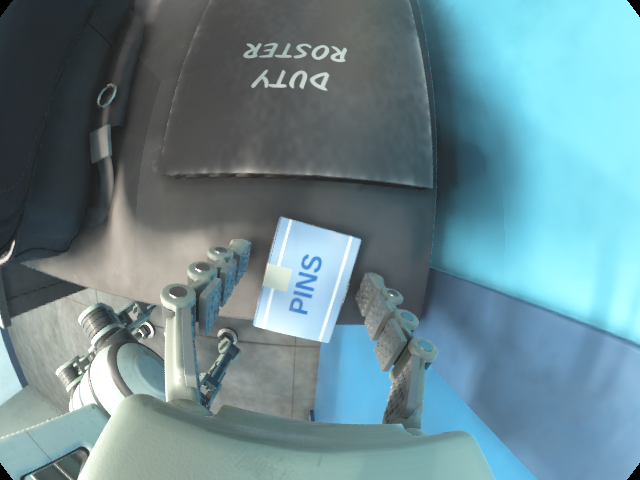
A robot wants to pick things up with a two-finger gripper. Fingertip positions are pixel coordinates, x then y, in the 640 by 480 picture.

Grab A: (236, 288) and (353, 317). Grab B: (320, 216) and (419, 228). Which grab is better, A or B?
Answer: A

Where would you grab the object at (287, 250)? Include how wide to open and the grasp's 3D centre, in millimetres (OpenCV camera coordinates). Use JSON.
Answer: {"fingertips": [[254, 261], [353, 286]], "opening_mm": 73, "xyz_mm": [-11, 24, 164]}

